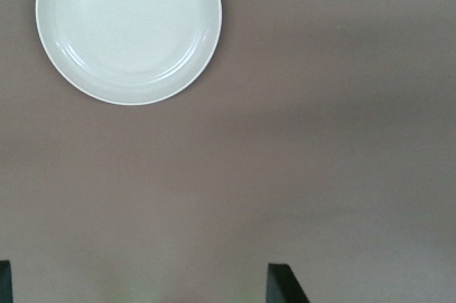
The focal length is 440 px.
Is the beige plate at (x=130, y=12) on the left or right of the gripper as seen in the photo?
Left, as far as I can tell.
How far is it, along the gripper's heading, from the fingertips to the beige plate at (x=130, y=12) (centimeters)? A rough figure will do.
About 34 centimeters along the axis.
